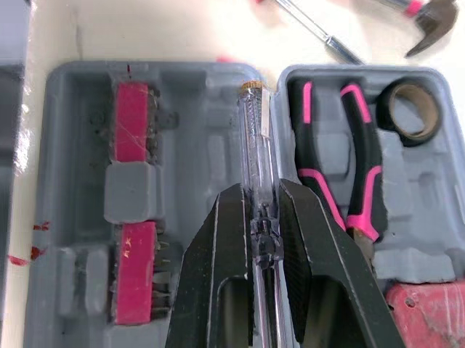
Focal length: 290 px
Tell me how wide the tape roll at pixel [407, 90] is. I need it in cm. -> 4.4
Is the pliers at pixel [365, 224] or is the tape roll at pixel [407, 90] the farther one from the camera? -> tape roll
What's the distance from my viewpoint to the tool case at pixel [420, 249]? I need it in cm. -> 16.5
